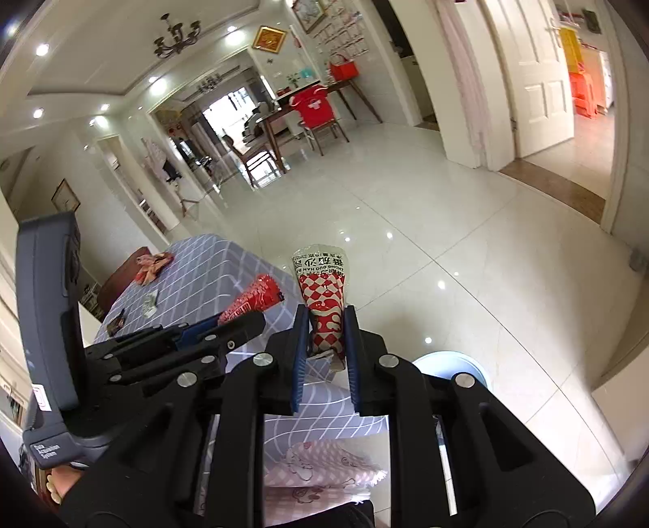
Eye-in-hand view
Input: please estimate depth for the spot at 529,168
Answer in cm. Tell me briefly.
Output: In this image, the depth of the spot at 529,168 is roughly 114.8 centimetres.
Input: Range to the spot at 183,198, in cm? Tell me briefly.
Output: The spot at 183,198 has a depth from the camera of 400.3 centimetres.
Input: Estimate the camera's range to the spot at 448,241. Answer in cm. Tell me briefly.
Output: Looking through the camera, the spot at 448,241 is about 109.3 centimetres away.
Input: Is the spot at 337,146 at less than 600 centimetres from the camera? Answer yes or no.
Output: yes
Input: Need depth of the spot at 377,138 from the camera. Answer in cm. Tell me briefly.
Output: Relative to the camera, the spot at 377,138 sits at a depth of 250.1 centimetres.
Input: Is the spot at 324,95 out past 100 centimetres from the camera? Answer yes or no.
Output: yes
